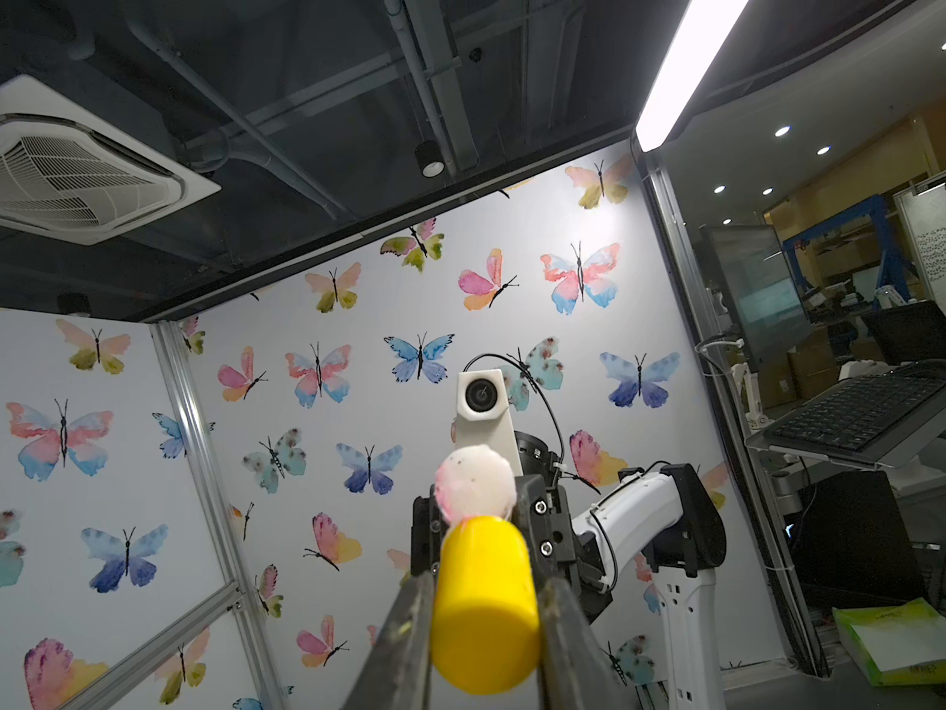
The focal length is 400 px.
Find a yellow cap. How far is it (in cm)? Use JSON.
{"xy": [485, 619], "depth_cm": 7.9}
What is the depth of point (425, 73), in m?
2.234
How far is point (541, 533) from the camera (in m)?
0.215
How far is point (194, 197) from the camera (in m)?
2.184
